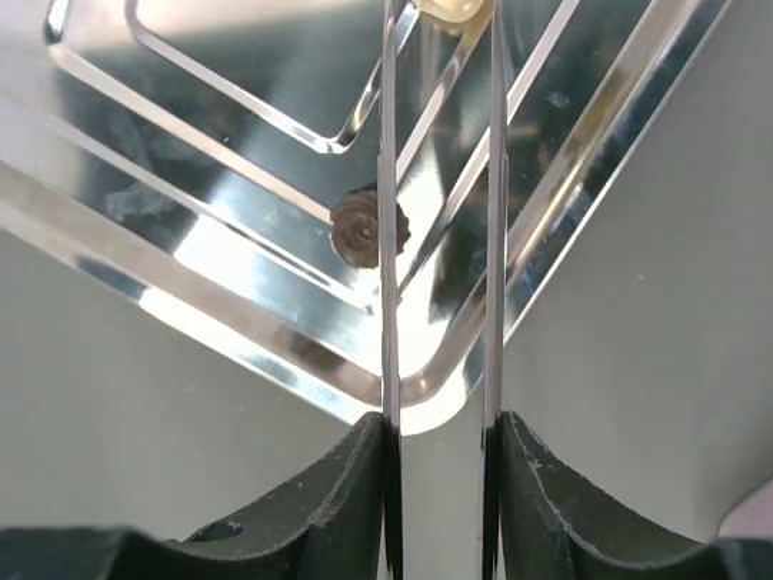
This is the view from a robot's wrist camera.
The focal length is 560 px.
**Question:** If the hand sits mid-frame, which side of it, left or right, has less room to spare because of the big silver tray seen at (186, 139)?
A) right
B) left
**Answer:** B)

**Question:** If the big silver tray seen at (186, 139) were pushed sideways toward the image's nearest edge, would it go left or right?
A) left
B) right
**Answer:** A)

